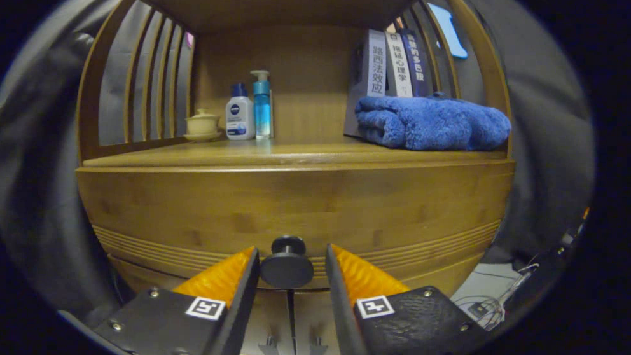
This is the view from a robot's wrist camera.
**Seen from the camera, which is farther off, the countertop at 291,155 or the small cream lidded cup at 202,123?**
The small cream lidded cup

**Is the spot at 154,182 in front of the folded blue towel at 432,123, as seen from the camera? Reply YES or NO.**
YES

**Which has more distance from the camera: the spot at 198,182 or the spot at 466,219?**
The spot at 466,219

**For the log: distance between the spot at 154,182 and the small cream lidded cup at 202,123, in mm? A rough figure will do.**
About 297 millimetres

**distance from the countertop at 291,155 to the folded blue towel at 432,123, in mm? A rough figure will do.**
About 131 millimetres

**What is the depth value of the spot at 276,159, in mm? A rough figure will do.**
About 153 millimetres

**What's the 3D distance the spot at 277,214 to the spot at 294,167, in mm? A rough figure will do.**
About 42 millimetres

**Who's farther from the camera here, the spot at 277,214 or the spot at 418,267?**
The spot at 418,267

